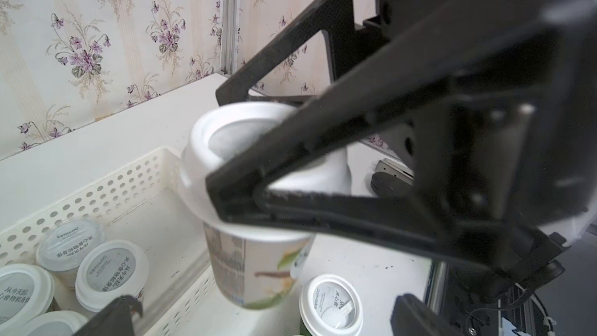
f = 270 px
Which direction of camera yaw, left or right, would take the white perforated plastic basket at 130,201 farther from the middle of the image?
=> Right.
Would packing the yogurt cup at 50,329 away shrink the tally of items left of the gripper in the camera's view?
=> Yes.
